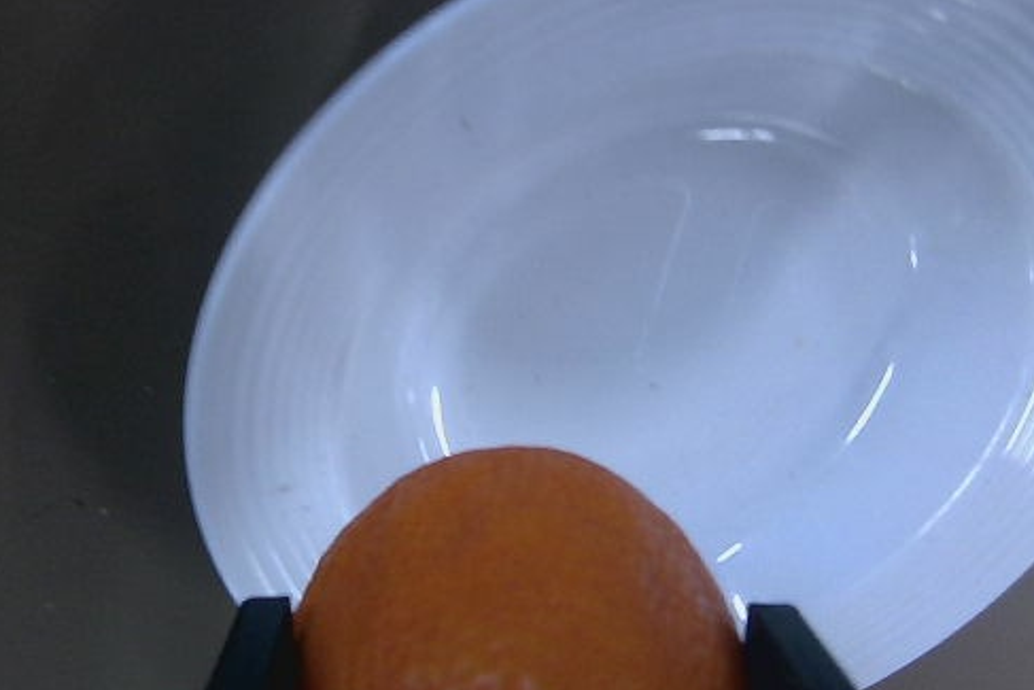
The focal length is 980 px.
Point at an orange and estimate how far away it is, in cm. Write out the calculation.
Position in the image: (517, 635)
Opposite edges: (296, 629), (733, 629)
Apparent size = 733 - 296 = 437 px
Real size: about 6.8 cm
Distance = focal length * real size / apparent size = 980 * 6.8 / 437 = 15.2 cm
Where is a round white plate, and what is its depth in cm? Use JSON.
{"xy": [718, 207], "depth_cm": 22.3}
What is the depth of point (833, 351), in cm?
25.1
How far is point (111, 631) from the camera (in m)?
0.268
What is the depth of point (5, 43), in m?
0.196
